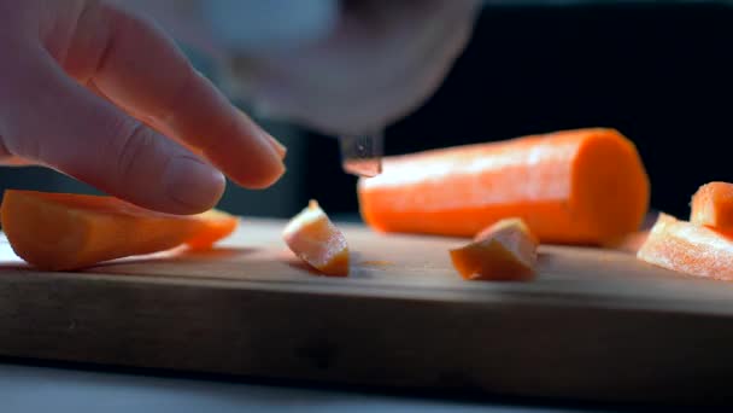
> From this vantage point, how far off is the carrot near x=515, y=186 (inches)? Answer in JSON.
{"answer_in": 12.9}
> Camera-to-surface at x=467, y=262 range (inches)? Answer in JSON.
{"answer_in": 8.9}
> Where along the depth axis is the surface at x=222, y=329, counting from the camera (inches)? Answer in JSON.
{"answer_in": 8.1}
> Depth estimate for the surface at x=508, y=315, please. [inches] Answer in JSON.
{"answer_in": 7.8}
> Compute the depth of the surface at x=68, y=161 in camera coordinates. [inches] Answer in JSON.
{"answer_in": 8.7}
